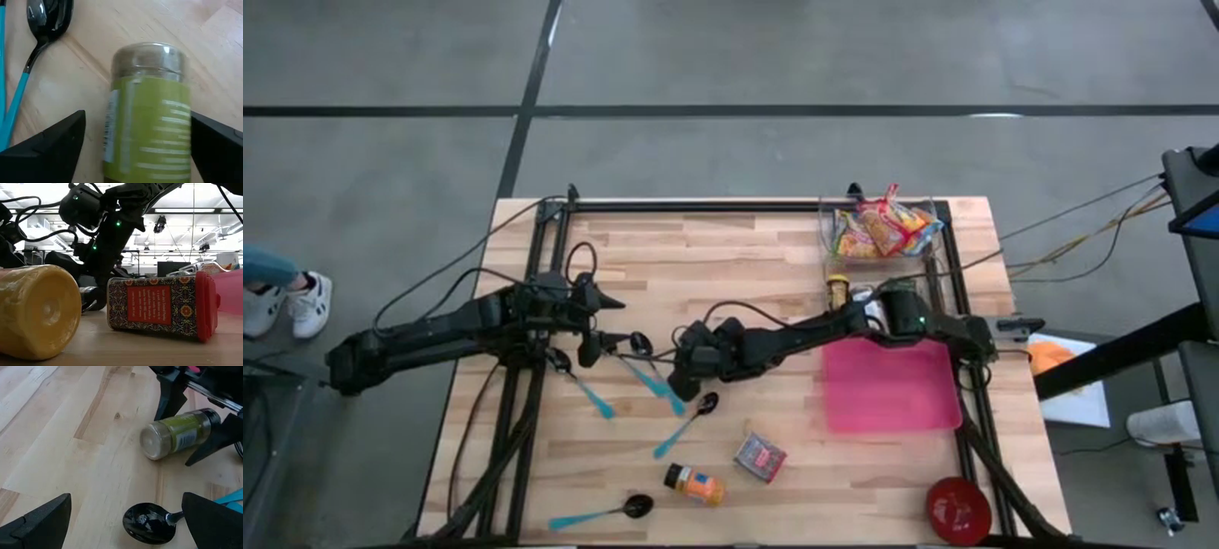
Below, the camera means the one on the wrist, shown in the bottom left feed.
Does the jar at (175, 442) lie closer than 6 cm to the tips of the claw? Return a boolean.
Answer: False
